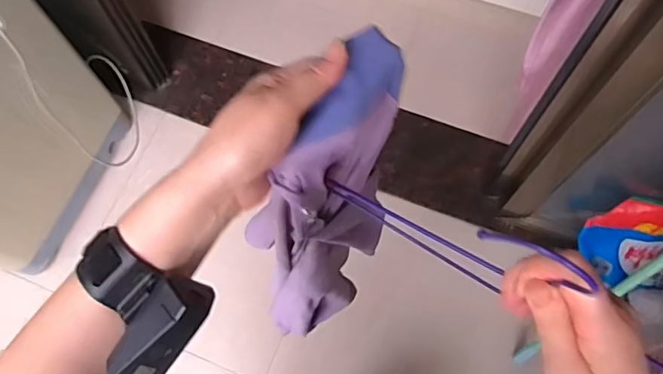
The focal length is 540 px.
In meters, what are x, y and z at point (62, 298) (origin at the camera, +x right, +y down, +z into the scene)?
(-0.166, 0.069, 0.332)

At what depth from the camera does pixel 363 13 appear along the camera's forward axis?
1.489m

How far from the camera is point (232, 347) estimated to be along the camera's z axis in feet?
3.954

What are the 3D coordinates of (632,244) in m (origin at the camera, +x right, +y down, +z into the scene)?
(0.672, 0.129, 1.200)

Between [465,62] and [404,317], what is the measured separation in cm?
71.9

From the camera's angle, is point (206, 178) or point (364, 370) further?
point (364, 370)

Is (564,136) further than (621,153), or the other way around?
(621,153)

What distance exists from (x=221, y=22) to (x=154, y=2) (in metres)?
0.224

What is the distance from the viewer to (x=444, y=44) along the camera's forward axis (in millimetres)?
1490

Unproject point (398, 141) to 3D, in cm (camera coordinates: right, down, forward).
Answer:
(19.1, -12.9, 152.2)

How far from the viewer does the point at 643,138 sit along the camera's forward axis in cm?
115.6

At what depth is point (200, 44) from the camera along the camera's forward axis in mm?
1556

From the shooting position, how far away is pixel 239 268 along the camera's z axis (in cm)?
115.6

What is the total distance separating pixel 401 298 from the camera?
1337 millimetres

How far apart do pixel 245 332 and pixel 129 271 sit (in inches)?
37.37

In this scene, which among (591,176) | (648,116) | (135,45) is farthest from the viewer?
(135,45)

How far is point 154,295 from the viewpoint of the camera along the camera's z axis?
305mm

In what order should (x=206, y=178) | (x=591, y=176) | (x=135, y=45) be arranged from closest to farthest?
(x=206, y=178) → (x=591, y=176) → (x=135, y=45)

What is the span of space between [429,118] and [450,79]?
124 mm

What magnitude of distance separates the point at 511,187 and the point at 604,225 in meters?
0.253

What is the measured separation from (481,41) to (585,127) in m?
0.592

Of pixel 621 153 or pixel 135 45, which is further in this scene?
pixel 135 45

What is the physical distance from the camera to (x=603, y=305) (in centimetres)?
29.1
